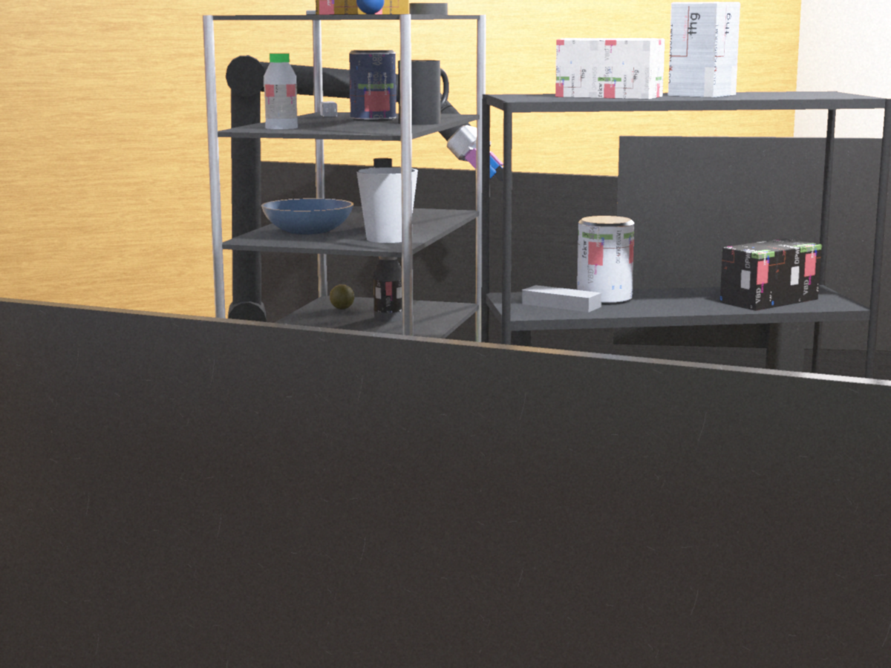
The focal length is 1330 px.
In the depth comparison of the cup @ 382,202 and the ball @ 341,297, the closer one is the cup.
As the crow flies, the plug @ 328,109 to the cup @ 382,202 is 0.33 m.
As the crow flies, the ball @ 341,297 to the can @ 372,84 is 0.38 m.
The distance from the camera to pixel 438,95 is 2.05 m.
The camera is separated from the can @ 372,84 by 2.10 m.
